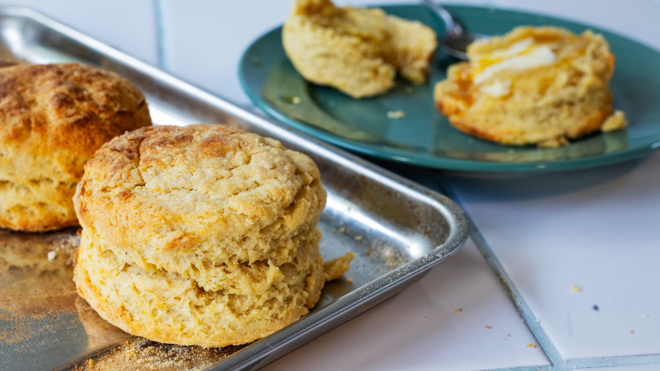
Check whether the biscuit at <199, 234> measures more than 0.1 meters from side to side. nope
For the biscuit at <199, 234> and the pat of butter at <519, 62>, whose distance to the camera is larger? the pat of butter
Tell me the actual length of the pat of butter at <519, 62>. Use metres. 0.035 meters
